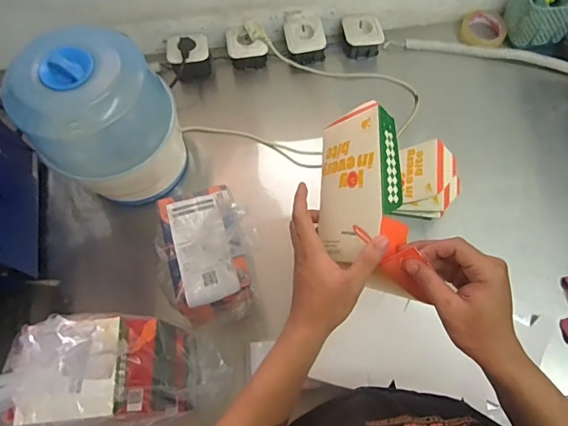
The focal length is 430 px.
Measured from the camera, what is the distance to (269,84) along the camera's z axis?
983 mm

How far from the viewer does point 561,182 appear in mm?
808

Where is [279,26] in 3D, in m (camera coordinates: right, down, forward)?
(-0.005, -0.391, 0.916)

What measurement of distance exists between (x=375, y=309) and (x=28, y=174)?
2.150 feet

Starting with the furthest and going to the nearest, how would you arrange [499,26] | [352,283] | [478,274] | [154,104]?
[499,26] → [154,104] → [352,283] → [478,274]

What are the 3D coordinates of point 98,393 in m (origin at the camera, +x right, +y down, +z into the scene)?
(-0.206, 0.203, 0.505)

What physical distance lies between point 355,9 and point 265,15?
7.54 inches

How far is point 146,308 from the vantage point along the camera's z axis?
3.519 feet

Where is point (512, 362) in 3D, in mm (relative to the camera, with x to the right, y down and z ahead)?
(203, 132, 363)

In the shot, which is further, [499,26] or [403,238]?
[499,26]

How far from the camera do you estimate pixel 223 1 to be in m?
0.86

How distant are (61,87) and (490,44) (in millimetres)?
858

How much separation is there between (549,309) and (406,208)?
0.978 feet

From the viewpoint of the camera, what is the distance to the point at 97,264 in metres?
1.01

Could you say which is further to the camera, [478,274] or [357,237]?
[357,237]

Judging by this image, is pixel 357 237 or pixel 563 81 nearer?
pixel 357 237

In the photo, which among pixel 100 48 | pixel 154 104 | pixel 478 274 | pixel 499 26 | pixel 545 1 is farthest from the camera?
pixel 499 26

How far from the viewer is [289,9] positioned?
894mm

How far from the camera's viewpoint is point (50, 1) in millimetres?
839

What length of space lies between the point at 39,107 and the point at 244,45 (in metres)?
0.43

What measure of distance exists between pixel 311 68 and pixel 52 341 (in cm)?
73.9

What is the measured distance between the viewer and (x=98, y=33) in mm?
628

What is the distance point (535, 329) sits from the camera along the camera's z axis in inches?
27.02
